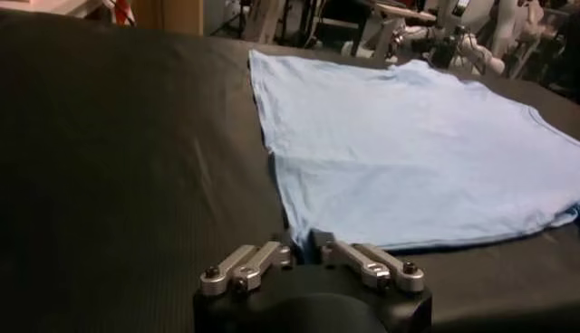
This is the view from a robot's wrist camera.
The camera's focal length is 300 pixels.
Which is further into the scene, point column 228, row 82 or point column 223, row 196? point column 228, row 82
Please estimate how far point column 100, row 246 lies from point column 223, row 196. 9.0 cm
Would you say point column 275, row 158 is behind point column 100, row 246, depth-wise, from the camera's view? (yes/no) yes
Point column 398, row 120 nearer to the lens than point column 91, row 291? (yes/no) no
